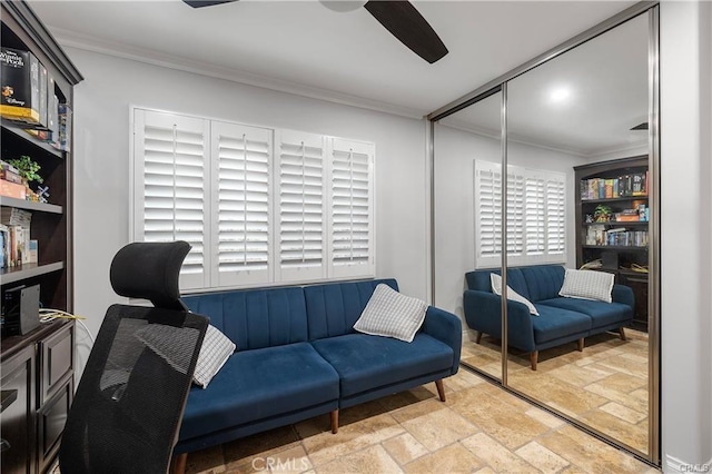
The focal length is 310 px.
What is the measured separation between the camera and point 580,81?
2207 millimetres

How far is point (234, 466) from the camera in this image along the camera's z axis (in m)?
1.75

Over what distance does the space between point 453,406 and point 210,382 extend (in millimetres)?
1724

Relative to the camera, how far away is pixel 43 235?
74.1 inches

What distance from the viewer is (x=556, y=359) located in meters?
2.58

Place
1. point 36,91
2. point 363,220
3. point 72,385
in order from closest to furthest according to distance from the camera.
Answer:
1. point 36,91
2. point 72,385
3. point 363,220

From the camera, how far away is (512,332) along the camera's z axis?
8.92 feet

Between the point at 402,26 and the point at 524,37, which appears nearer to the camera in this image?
the point at 402,26

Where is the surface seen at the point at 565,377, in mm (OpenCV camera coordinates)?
(1635, 1097, 2418)

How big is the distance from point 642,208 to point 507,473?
65.4 inches

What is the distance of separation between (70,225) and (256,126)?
55.6 inches

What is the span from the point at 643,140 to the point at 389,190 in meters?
1.95

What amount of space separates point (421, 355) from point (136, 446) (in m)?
1.75

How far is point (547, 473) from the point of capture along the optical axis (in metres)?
1.67

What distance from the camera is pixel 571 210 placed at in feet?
7.19

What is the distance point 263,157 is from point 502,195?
2.08m

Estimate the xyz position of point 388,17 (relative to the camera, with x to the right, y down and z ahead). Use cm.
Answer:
(16, -106, 150)

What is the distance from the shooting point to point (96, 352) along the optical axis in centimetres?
108

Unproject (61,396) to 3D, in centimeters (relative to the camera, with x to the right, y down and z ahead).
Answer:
(-164, 89, 173)

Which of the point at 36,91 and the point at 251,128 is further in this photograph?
the point at 251,128

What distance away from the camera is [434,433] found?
6.63ft

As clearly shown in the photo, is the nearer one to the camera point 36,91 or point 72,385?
point 36,91

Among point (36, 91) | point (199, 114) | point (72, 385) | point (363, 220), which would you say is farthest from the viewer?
point (363, 220)
